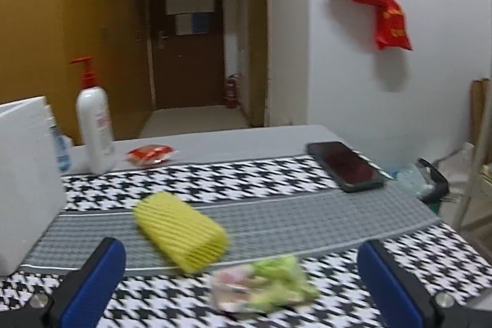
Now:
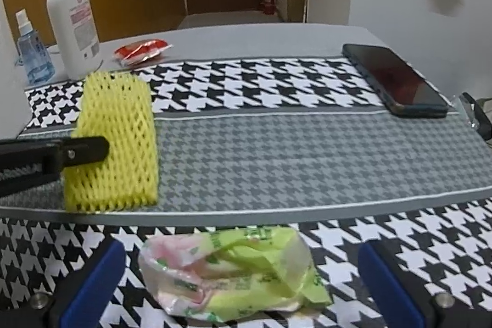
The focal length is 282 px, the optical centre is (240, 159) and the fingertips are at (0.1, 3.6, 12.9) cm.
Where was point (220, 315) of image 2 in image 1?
[259, 308]
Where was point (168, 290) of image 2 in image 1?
[225, 300]
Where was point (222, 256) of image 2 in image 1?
[258, 273]
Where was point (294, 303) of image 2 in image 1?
[300, 296]
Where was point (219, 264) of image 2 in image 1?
[256, 279]
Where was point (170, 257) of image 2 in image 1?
[230, 278]
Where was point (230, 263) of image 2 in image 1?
[262, 277]
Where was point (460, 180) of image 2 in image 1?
[394, 225]
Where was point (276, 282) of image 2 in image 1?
[289, 283]
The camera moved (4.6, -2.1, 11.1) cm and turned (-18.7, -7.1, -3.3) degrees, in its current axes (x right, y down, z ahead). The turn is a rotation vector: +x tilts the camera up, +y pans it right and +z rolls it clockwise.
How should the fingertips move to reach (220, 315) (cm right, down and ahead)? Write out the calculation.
In image 1: (259, 308)
Lens distortion: large, but it has little effect on this depth
Without the rotation = (259, 308) rotated by (18.7, 7.1, 3.3) degrees = (286, 207)
Parallax in y = 207 − 315 = -108 px
Pixels from centre = 207 − 159 = 48 px
Depth = (focal length × move down − pixels from centre × move ahead) / parallax = (282 × (-2.1) − 48 × 11.1) / (-108) = (-592.2 − 532.8) / (-108) = -1125 / (-108) = 10.4 cm
Right of the camera ≈ -0.9 cm
Down from the camera ≈ 6.5 cm
From the fingertips = (right, down, depth) − fingertips = (-0.9, 6.5, 10.4) − (0.1, 3.6, 12.9) = (-1.0, 2.9, -2.5) cm
Would closing now pinch that exact spot? no
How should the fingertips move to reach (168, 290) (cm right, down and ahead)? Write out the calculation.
In image 1: (225, 300)
Lens distortion: large, but it has little effect on this depth
Without the rotation = (225, 300) rotated by (18.7, 7.1, 3.3) degrees = (255, 198)
Parallax in y = 198 − 290 = -92 px
Pixels from centre = 198 − 159 = 39 px
Depth = (focal length × move down − pixels from centre × move ahead) / parallax = (282 × (-2.1) − 39 × 11.1) / (-92) = (-592.2 − 432.9) / (-92) = -1025.1 / (-92) = 11.1 cm
Right of the camera ≈ -3.2 cm
Down from the camera ≈ 5.7 cm
From the fingertips = (right, down, depth) − fingertips = (-3.2, 5.7, 11.1) − (0.1, 3.6, 12.9) = (-3.3, 2.1, -1.8) cm
Would closing now pinch that exact spot? maybe
